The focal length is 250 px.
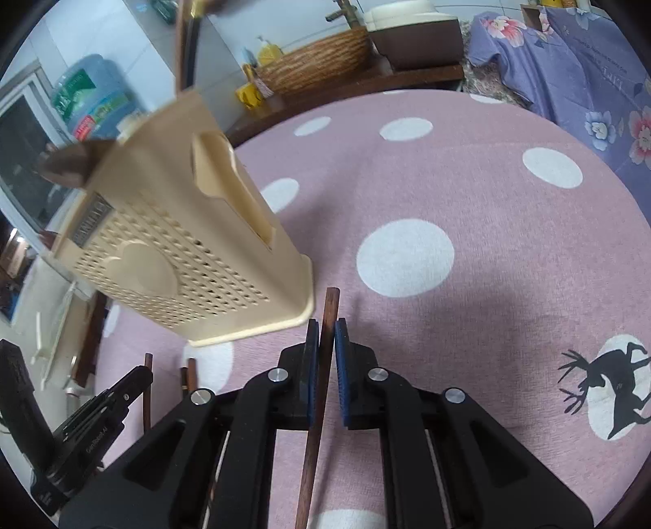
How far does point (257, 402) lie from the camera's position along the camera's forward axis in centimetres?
6.1

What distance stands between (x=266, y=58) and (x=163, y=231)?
3.452 ft

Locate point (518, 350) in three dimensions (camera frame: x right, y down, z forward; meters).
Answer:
(0.107, 0.049, 0.101)

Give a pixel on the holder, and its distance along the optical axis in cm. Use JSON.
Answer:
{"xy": [183, 252], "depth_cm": 10.6}

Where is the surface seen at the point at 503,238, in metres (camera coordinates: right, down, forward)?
(0.125, -0.017, 0.144)

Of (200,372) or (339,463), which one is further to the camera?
(200,372)

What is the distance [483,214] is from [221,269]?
7.21 inches

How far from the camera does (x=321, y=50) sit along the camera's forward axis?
18.43 inches

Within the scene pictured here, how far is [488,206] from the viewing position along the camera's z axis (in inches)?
6.41

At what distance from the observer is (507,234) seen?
0.143m

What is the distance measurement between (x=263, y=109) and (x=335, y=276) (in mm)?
772

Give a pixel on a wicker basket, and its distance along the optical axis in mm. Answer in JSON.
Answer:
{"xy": [321, 61], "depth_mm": 495}

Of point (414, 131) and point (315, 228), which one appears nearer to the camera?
point (315, 228)

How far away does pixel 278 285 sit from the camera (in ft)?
0.472

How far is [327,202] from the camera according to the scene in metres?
0.243

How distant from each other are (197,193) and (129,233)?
0.140 ft

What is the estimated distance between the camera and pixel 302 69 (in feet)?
1.689

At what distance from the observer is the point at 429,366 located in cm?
12.2

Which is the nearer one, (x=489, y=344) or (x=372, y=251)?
(x=489, y=344)
